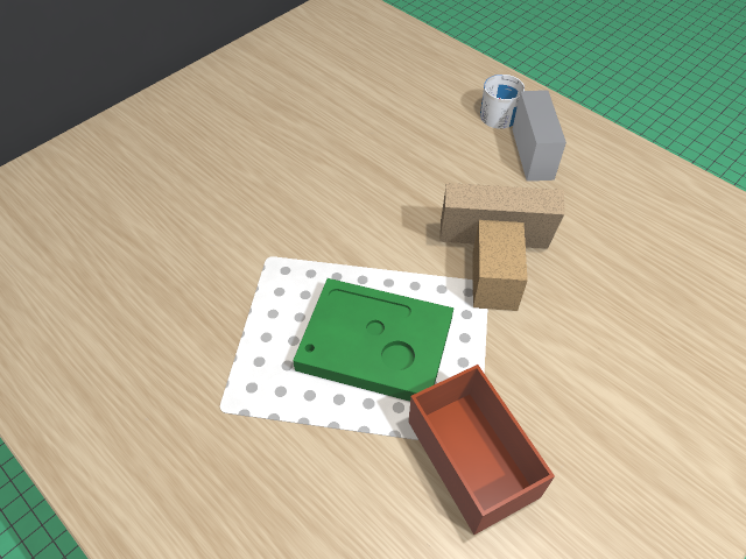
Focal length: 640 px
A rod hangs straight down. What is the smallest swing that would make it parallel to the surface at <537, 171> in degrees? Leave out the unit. 0
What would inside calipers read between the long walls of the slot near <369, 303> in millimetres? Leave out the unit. 18
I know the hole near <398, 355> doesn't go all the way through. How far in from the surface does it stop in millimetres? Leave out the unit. 9
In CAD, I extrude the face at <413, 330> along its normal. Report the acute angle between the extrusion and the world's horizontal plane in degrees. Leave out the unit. 90
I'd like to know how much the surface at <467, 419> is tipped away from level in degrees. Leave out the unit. 0
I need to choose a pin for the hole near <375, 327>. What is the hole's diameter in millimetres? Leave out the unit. 20
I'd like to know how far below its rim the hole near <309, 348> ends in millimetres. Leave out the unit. 14
